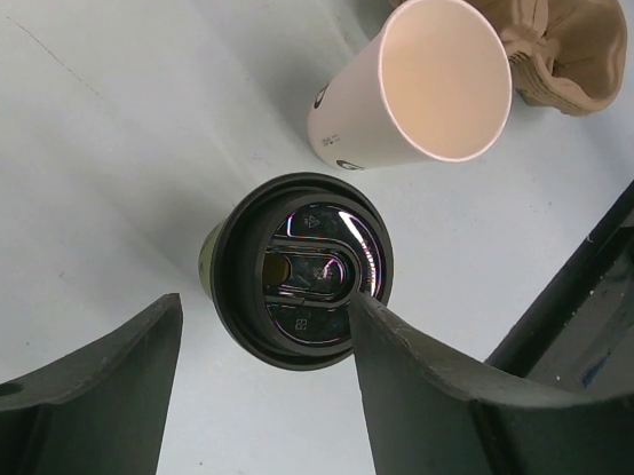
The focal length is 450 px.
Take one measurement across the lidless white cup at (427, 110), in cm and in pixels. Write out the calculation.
Physical span: about 8.4 cm
Edges: (361, 51), (477, 155)
Apparent span = sqrt((477 - 361)^2 + (155 - 51)^2) = 156 px
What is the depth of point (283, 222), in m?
0.185
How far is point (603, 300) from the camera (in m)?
0.429
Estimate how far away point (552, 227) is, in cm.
41.2
